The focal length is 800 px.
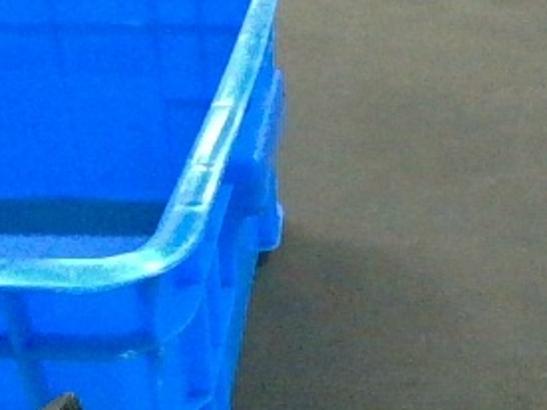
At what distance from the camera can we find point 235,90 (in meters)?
0.337

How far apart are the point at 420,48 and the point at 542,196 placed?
0.371 m

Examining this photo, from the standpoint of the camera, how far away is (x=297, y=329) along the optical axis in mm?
465

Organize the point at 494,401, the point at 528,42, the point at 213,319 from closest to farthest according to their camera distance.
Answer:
the point at 213,319
the point at 494,401
the point at 528,42

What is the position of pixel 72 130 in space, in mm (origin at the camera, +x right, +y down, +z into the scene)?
(-133, -49, 549)

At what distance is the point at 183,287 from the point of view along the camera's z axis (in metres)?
0.247

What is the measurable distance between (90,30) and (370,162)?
0.857 ft

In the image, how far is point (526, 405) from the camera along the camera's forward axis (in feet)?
1.314

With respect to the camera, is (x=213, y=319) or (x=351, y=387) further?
(x=351, y=387)

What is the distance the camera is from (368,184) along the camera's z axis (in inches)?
24.94

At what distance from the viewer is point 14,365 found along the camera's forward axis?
0.239 meters

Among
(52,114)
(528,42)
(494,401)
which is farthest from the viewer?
(528,42)

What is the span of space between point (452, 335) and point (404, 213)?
150 millimetres

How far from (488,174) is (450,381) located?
269mm

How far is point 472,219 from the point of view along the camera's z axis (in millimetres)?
579

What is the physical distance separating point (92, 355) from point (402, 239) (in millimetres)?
350

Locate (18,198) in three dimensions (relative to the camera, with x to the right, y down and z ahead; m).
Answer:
(-0.179, -0.004, 0.581)

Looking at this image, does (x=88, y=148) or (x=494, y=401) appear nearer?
(x=494, y=401)

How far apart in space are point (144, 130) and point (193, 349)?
0.970ft

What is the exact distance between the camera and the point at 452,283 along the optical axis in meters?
0.504

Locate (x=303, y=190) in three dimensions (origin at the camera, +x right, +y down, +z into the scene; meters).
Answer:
(0.024, -0.011, 0.622)

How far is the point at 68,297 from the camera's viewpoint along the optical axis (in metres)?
0.227
